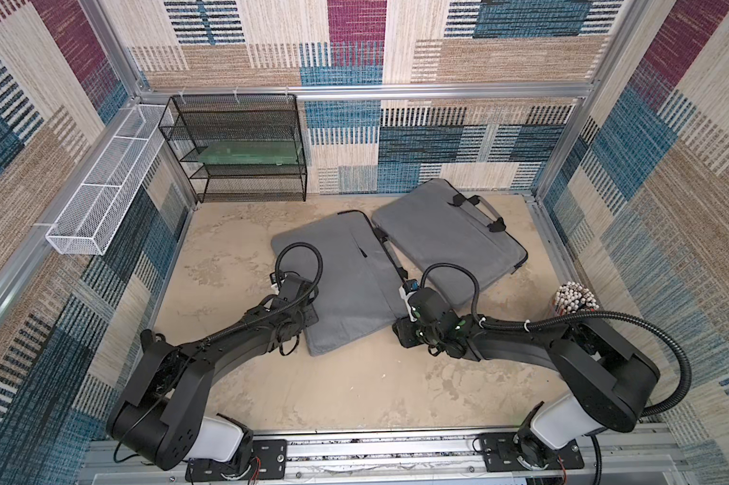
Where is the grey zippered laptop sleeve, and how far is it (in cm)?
(361, 292), 96.2 cm
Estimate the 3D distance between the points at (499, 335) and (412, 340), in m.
0.267
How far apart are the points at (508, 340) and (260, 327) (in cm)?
40.2
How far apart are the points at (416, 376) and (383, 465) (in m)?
0.198
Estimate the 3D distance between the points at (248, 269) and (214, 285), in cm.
9.9
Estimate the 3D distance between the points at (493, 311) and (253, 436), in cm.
64.9
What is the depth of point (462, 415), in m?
0.806
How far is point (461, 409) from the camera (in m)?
0.816
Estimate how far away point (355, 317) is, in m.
0.909
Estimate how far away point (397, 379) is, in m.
0.858
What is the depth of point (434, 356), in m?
0.805
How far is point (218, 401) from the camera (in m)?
0.831
